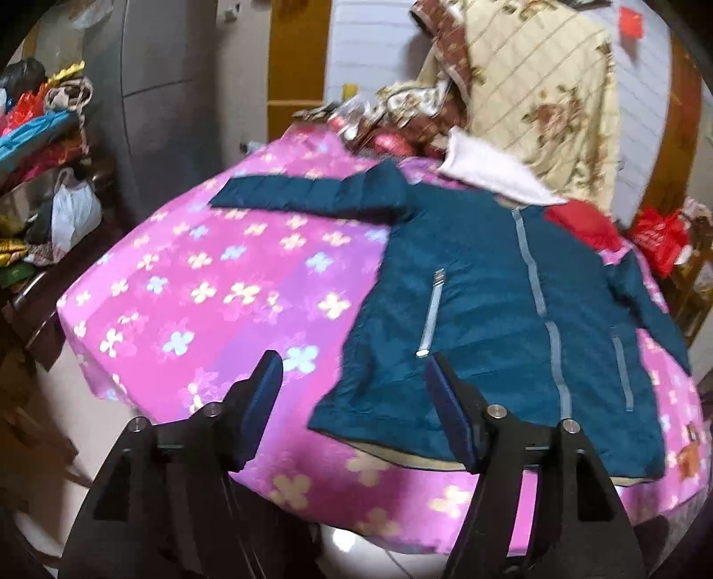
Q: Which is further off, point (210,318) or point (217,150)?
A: point (217,150)
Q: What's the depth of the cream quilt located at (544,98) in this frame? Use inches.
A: 26.9
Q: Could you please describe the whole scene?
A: A dark teal jacket with zips lies spread out on a surface covered by a pink and purple floral cloth, with black gripper jaws in the foreground. Behind it are a white folded cloth or pillow, a red item and a cream floral fabric hanging over something. The room around it is cluttered, with shelves of bags and other items on the left and a red plastic bag on the right.
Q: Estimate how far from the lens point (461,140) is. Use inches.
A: 33.7
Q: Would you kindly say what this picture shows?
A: Two black grippers are positioned in front of a teal zip-up jacket laid out on a pink floral cover in a cluttered room.
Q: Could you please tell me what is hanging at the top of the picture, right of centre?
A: A cream floral fabric
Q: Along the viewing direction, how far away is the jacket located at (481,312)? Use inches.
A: 12.8
